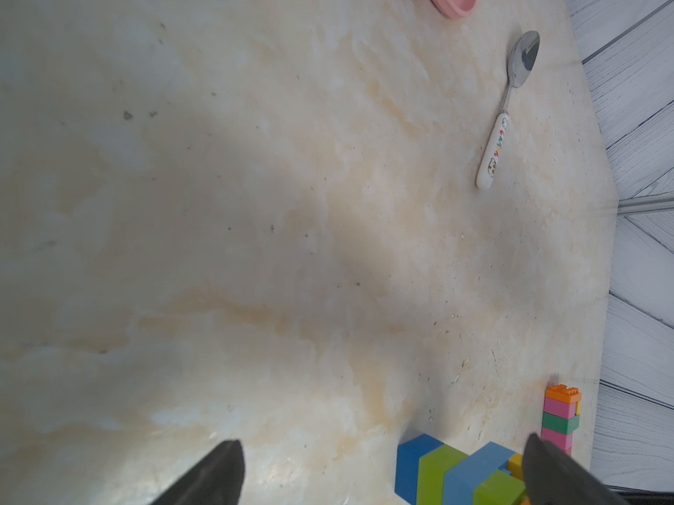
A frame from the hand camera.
Going straight to the orange oblong plastic brick near (560, 393) from the small blue brick near (418, 446), does the wrist move toward the image's right or left side? Right
Would moving the gripper leftward in the image take it from the small blue brick near (418, 446) toward the orange oblong plastic brick near (560, 393)? No
Advising a photographer using on-camera flash on two matching objects: which risks being underexposed, the orange oblong plastic brick near (560, 393) or the small blue brick near (418, 446)? The orange oblong plastic brick
Of the statements the small blue brick near (418, 446) is nearer or the orange oblong plastic brick near (560, 393) is nearer, regarding closeness to the lens, which one holds? The small blue brick is nearer
